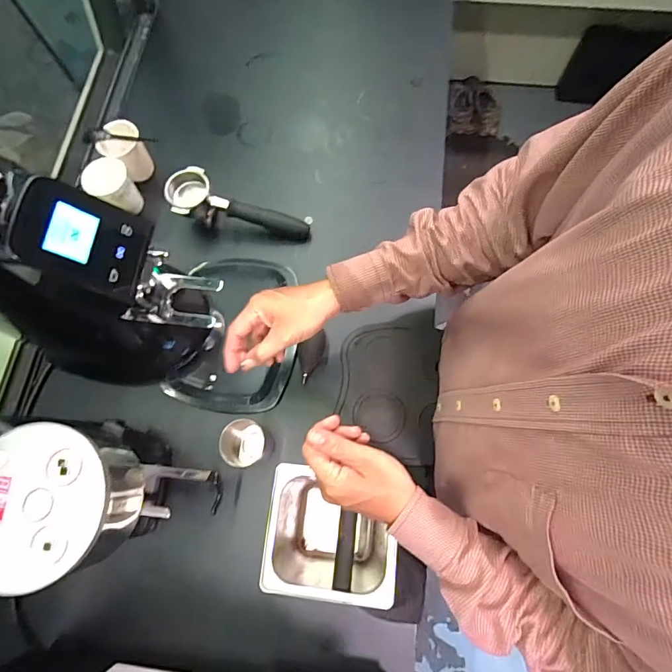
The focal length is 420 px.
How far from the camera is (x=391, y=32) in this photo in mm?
1382

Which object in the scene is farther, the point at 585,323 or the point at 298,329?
the point at 298,329

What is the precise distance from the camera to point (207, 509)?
0.613m

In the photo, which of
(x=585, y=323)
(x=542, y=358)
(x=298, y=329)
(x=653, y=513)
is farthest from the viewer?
(x=298, y=329)

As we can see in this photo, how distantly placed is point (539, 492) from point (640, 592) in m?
0.080

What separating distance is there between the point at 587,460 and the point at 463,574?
0.210 metres

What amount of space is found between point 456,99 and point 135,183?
1553 mm

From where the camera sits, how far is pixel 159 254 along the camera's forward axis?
50.5 centimetres

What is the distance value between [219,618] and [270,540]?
0.367 feet

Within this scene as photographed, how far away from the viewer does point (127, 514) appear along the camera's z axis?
40.2cm

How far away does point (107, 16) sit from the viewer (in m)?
0.793

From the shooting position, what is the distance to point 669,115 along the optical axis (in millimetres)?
250

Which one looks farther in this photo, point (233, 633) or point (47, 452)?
point (233, 633)

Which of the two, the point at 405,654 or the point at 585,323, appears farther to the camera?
the point at 405,654

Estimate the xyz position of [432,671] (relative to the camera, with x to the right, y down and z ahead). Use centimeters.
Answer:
(29.9, 104.4, 132.0)

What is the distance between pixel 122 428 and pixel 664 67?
0.626 metres

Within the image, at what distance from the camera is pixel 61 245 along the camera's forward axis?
0.387 m

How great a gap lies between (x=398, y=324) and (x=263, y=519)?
35.2 centimetres

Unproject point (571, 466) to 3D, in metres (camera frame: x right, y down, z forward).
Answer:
(0.146, 0.081, 0.264)

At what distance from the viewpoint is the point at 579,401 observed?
0.846 ft

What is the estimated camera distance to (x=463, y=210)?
0.448 metres

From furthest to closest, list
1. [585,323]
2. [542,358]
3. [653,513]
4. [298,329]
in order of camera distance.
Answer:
[298,329], [542,358], [585,323], [653,513]

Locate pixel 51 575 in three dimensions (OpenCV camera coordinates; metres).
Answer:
(-0.210, 0.177, 0.313)
